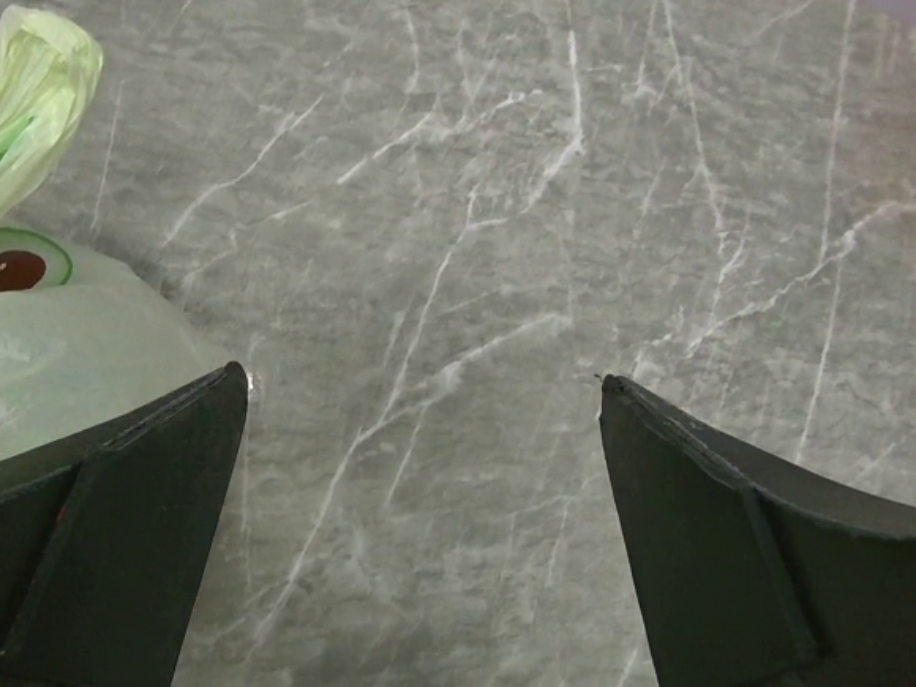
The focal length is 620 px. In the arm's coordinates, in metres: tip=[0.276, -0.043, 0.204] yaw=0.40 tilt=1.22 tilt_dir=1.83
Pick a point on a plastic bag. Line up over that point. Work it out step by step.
Plastic bag: at (60, 343)
Going straight down, the gripper lands at: (302, 450)
Gap right in the image ≈ -0.094 m
Gap up in the image ≈ 0.019 m
Image right, in the arm's axes = (cos(yaw), sin(yaw)) = (cos(0.40), sin(0.40)) = (0.921, 0.389)
Image up, in the arm's axes = (-sin(yaw), cos(yaw)) = (-0.389, 0.921)
Move = gap right × image right + gap up × image up = -0.094 × (0.921, 0.389) + 0.019 × (-0.389, 0.921) = (-0.094, -0.019) m
Target = tip + move = (0.276, -0.043) + (-0.094, -0.019) = (0.182, -0.062) m
Distance to move = √((-0.094)² + (-0.019)²) = 0.096 m
Lined up to begin with (within 0.02 m)? 0.096 ≥ 0.02, so no
